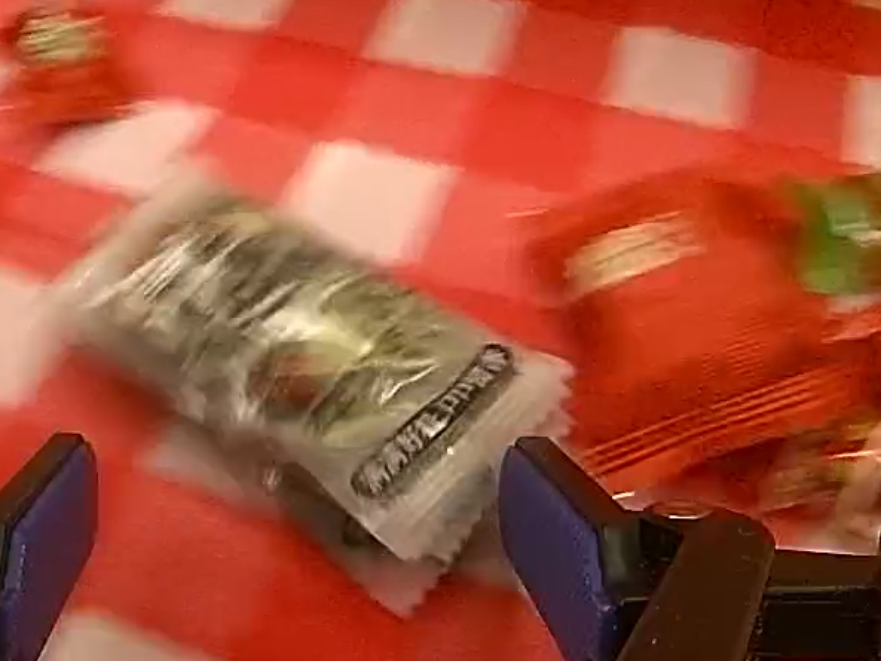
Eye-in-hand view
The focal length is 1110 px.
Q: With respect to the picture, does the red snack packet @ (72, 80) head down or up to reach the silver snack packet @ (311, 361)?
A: Down
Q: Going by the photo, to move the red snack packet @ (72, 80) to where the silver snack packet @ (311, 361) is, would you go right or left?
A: Right
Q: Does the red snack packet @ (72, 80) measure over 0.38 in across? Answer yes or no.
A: Yes
